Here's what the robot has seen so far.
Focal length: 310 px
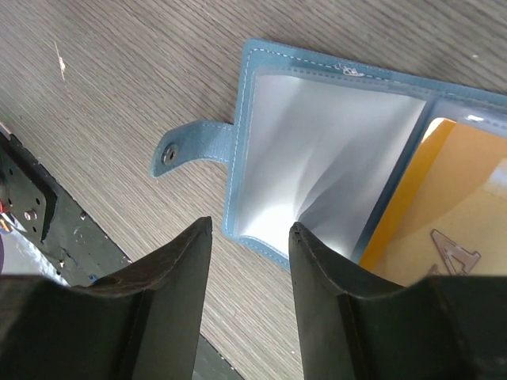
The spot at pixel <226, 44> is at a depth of 14.1 centimeters.
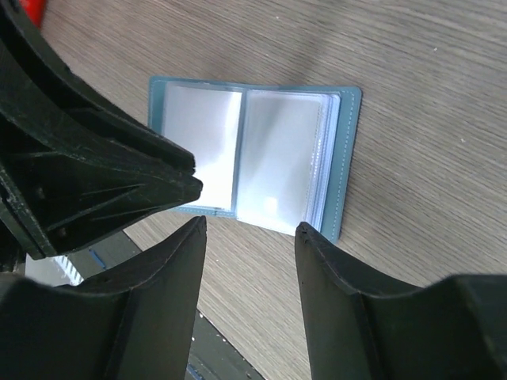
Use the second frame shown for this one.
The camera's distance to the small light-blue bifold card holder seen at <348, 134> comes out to 19.6 centimeters.
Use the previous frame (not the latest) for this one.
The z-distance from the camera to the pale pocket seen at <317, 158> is 13.1 centimeters.
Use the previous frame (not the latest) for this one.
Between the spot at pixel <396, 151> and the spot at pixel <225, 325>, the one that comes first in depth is the spot at pixel <396, 151>.
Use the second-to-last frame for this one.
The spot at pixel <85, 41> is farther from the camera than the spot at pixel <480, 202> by 8.6 centimeters.
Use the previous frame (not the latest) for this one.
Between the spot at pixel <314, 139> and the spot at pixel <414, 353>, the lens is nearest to the spot at pixel <414, 353>.
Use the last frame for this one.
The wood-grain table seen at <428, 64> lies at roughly 17.3 centimeters from the camera.
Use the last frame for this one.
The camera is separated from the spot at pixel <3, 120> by 10.3 centimeters.
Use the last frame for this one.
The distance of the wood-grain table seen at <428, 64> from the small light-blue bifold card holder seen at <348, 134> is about 5.7 centimeters.
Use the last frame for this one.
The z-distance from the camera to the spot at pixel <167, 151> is 17.0 centimeters.
